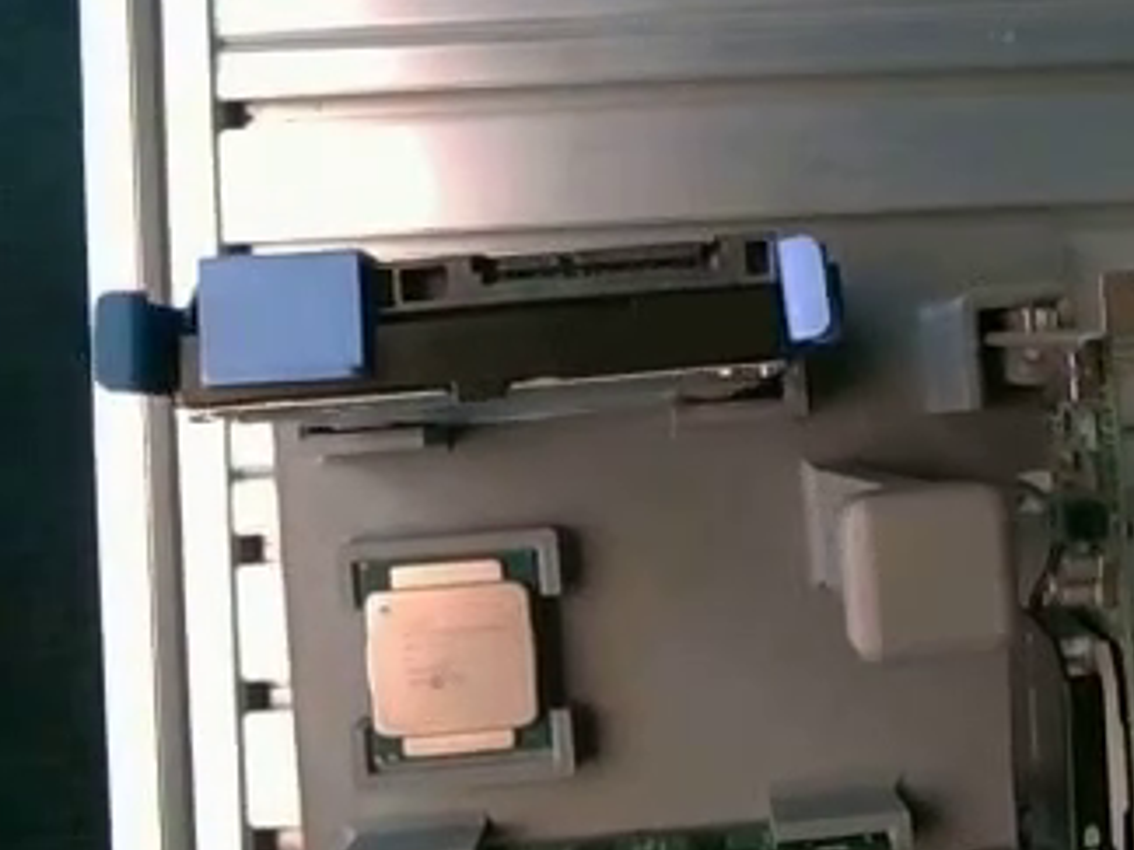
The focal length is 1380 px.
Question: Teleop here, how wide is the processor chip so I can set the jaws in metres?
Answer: About 0.042 meters

